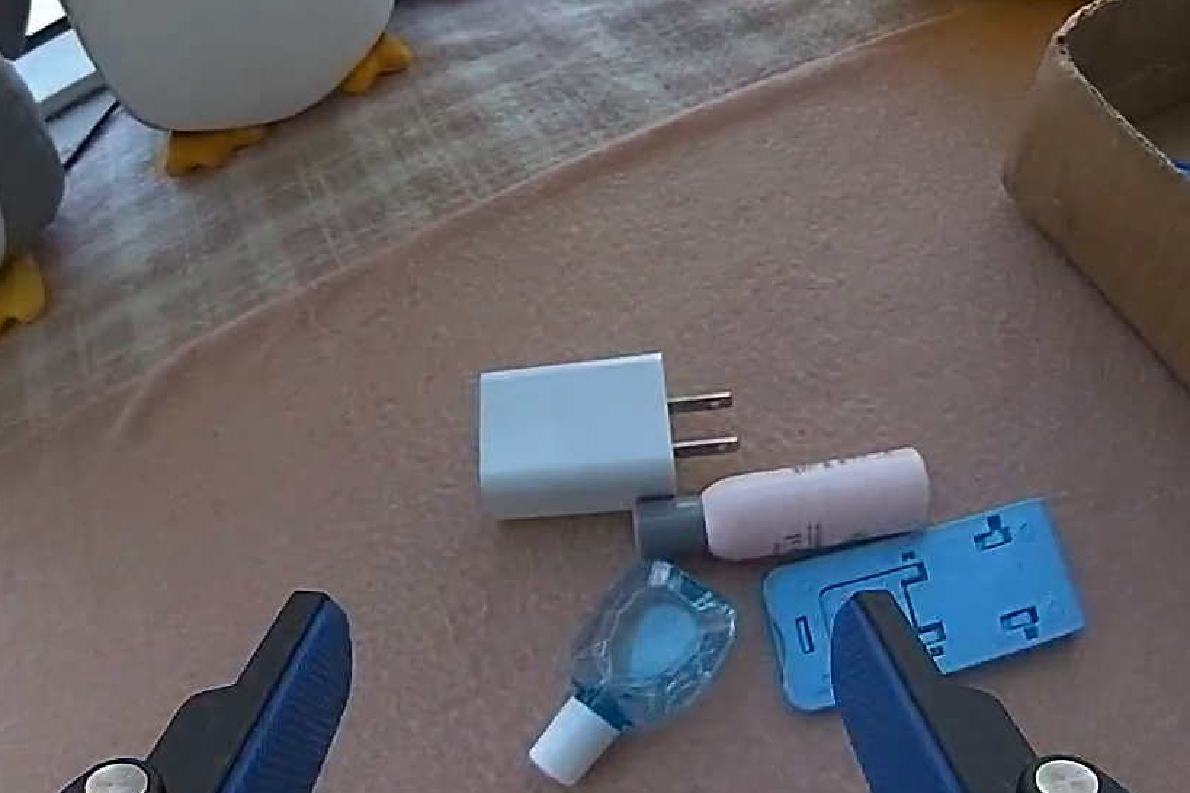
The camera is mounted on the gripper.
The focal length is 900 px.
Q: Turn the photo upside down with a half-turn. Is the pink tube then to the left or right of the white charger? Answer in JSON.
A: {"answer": "left"}
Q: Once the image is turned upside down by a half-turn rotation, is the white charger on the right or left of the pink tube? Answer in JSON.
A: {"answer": "right"}
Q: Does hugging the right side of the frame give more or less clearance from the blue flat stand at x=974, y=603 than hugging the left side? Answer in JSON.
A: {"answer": "less"}
